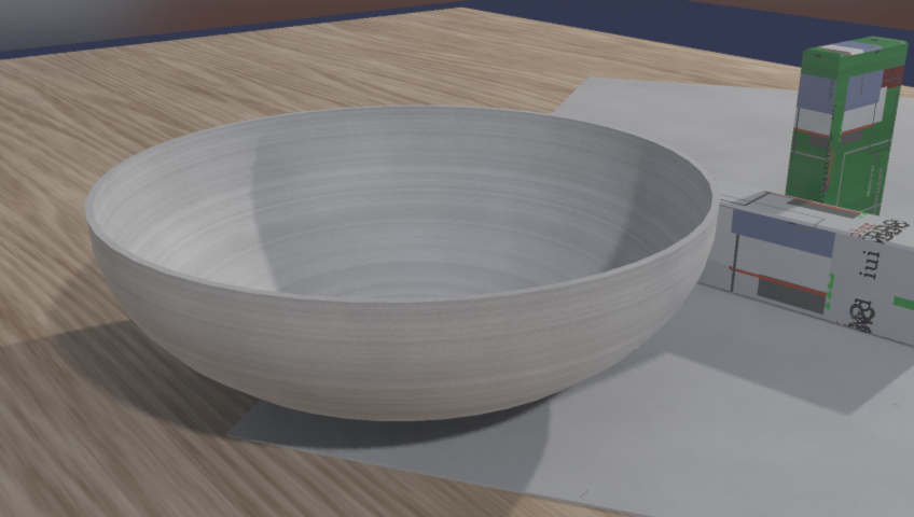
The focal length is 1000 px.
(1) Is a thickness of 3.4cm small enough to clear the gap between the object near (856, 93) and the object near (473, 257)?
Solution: Yes.
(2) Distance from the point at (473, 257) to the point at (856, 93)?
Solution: 13.1cm.
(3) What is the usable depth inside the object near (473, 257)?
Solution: 4.9cm.
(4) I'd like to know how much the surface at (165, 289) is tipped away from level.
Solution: 88°.
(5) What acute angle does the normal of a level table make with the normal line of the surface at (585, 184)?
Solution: 67°.
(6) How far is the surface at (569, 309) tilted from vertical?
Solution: 3°.
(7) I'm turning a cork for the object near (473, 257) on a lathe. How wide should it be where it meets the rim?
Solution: 15.2cm.
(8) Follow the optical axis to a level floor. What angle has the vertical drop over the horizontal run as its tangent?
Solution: 22°.
